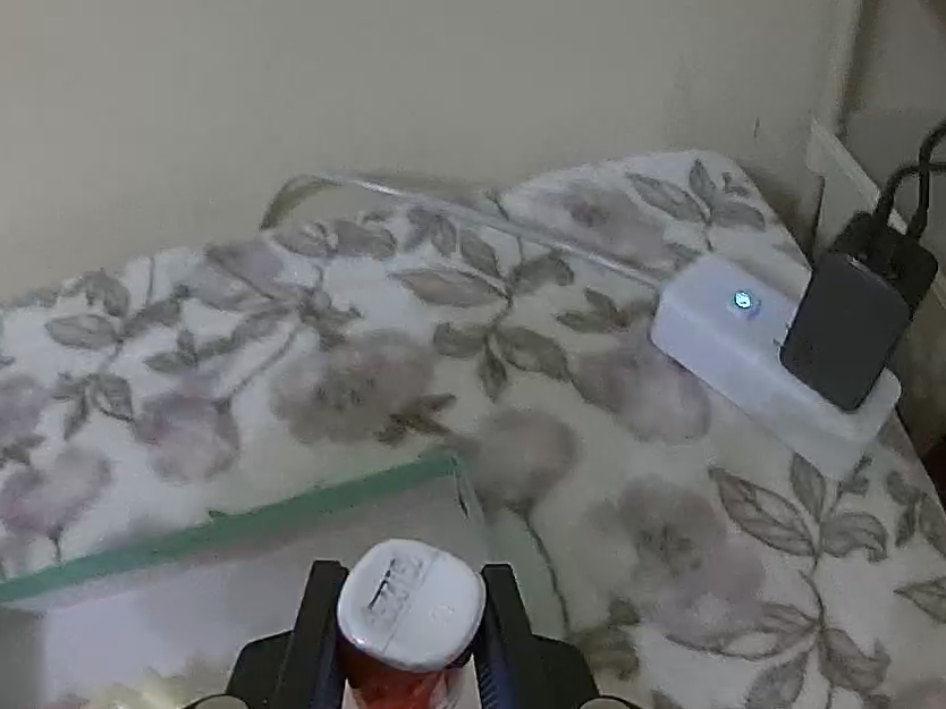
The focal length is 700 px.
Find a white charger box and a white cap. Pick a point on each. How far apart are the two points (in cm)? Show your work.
White charger box: pixel (720, 319), depth ≈ 27.9 cm
White cap: pixel (412, 605), depth ≈ 9.8 cm
Gap in the image plane ≈ 15.0 cm
Depth gap = 27.9 − 9.8 = 18.1 cm
Total distance = √(gap in the image plane² + depth gap²) = √(15.0² + 18.1²) = 23.5 cm
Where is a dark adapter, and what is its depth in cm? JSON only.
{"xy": [866, 288], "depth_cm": 20.1}
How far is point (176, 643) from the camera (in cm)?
25.6
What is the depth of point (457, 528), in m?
0.27
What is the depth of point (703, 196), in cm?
36.6
